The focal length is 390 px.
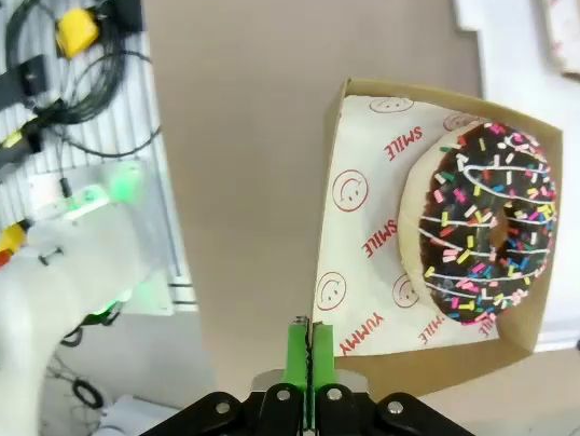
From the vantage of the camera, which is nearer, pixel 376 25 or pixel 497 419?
pixel 376 25

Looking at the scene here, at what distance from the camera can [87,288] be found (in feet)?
1.355

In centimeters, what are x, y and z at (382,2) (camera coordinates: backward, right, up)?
(-26.7, 7.1, 16.8)

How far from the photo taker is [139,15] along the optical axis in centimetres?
42.8

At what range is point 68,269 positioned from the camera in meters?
0.389

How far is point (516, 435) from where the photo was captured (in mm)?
1399

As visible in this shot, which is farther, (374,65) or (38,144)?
(38,144)

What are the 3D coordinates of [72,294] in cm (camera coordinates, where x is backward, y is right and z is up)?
(-38.4, -24.3, -8.2)

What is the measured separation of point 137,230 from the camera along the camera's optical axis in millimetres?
519

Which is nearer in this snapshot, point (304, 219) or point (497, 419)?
point (304, 219)

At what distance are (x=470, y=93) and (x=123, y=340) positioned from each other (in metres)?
1.729

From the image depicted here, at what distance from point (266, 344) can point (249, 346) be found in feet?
0.065

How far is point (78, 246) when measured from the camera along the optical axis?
0.416 m

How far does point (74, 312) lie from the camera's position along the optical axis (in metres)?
0.386

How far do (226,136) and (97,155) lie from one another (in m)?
0.293

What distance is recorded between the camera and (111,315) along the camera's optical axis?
566 millimetres

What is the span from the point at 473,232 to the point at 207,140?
0.244 meters
